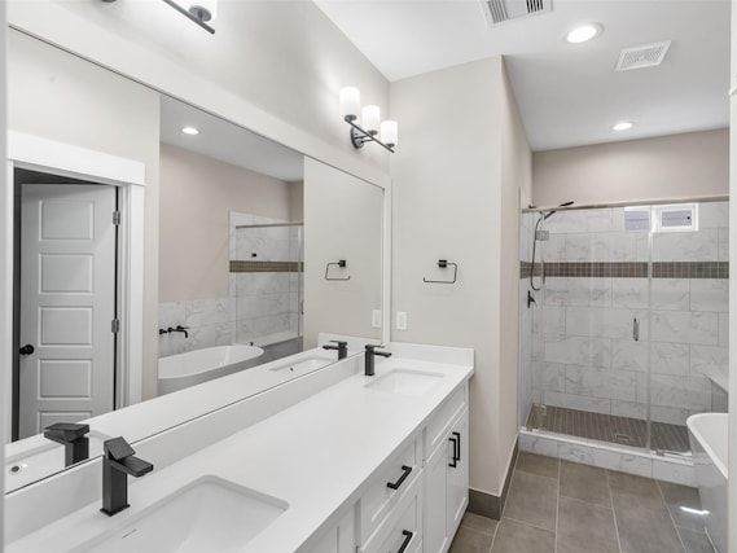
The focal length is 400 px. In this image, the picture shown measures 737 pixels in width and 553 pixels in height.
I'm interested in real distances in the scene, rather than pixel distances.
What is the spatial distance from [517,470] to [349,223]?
7.01ft

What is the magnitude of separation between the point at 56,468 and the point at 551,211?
139 inches

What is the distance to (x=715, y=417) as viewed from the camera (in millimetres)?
2389

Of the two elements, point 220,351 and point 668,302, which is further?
point 668,302

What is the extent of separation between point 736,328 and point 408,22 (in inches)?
72.8

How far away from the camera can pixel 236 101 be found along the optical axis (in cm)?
142

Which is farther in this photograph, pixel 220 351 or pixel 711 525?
pixel 711 525

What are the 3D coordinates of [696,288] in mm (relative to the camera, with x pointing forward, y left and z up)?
(3355, -2682, -97)

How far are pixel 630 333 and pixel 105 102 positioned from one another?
4.01 metres

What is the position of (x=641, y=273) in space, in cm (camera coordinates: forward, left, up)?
(349, -233, 2)

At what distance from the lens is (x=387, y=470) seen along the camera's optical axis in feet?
4.15

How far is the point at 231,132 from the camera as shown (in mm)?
1405

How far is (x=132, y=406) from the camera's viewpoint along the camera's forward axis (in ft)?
3.63

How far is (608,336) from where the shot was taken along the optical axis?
365 centimetres

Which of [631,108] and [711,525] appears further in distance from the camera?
[631,108]

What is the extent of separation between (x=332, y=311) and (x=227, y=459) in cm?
95

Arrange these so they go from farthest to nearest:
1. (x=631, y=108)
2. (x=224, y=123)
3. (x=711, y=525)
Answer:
(x=631, y=108) → (x=711, y=525) → (x=224, y=123)

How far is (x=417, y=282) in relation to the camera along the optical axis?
2.52 meters

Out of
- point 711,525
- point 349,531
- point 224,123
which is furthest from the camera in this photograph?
point 711,525

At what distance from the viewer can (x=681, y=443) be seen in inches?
121

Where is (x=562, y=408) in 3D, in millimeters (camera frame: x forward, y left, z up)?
(3832, -1828, -1248)

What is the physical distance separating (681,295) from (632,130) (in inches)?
58.0

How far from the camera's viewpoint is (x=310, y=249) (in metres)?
1.86
